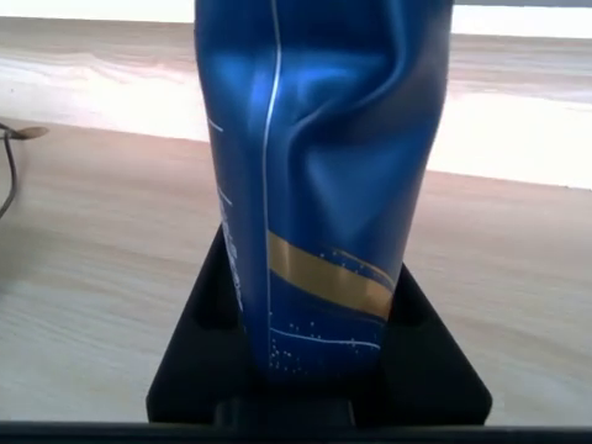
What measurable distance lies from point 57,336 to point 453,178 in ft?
1.230

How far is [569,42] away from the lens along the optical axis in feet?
1.101

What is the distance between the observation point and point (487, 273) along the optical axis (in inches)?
12.34

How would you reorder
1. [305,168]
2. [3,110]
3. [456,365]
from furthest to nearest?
[3,110]
[456,365]
[305,168]

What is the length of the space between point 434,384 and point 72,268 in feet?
1.017

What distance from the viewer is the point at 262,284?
0.209 ft

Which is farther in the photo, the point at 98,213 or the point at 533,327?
the point at 98,213

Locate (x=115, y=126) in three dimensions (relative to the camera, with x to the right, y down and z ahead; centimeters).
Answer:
(-24.5, -12.9, 53.3)

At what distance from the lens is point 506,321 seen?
0.276 m

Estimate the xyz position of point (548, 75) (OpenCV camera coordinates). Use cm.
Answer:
(21.0, -12.2, 35.4)

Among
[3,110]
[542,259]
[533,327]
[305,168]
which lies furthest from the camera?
[3,110]

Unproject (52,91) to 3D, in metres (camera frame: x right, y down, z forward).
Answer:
(-0.335, -0.179, 0.533)

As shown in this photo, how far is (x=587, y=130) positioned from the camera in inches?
14.65

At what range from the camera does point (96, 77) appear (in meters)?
0.501

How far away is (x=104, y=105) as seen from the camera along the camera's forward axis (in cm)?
52.2

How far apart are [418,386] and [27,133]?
61.4cm

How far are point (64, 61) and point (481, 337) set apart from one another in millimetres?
551

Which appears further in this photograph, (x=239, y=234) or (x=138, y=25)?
(x=138, y=25)

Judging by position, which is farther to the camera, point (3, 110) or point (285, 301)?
point (3, 110)

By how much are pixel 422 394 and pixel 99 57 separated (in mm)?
543

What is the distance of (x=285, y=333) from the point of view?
0.220 ft

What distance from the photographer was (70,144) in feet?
1.631

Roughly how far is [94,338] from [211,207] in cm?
16.3
